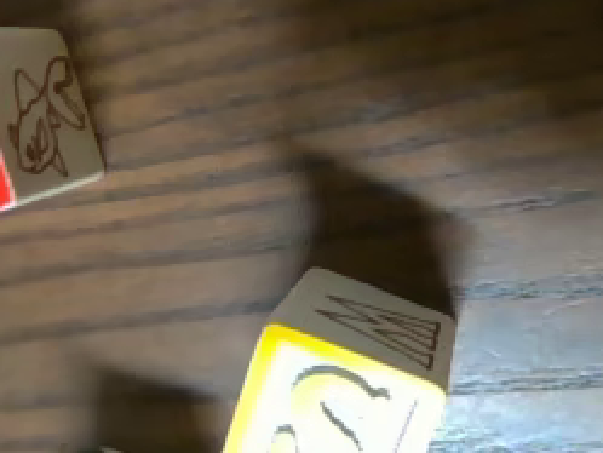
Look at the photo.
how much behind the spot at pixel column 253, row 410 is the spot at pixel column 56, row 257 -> 38mm
